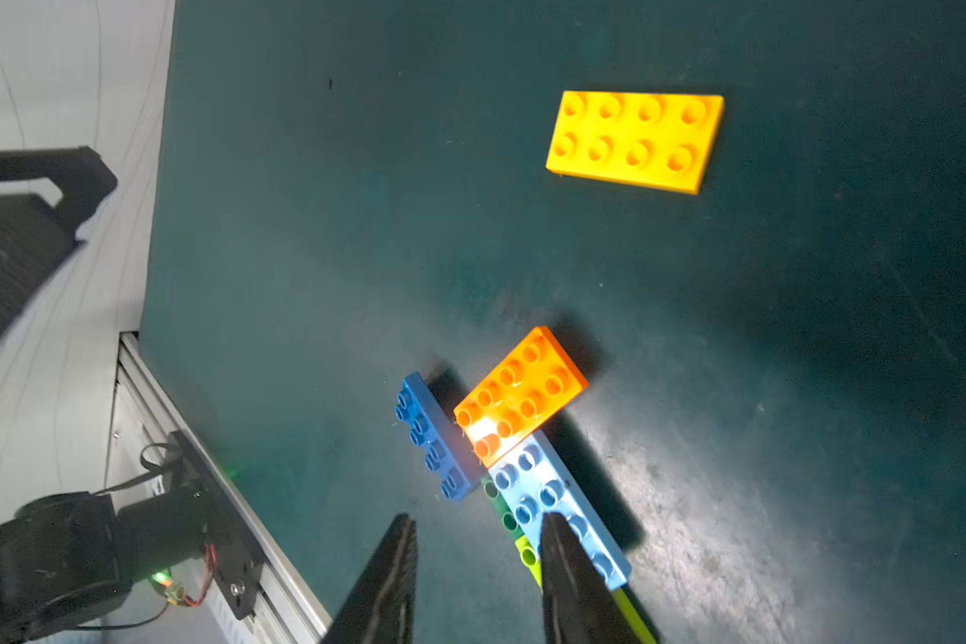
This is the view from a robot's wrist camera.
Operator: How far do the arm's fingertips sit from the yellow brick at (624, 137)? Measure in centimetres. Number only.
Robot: 16
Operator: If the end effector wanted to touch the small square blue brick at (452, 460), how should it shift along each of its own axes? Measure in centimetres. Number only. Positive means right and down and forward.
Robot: (-1, 6, 9)
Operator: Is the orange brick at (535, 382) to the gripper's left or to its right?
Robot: right
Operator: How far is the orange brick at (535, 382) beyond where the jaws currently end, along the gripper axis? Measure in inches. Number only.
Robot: 3
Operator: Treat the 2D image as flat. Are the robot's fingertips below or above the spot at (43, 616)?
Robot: Above
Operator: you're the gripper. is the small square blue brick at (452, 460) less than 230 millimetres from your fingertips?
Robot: Yes
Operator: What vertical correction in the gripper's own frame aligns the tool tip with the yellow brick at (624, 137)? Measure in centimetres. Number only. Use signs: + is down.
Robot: -8
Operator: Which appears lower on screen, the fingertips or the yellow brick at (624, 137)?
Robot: The fingertips
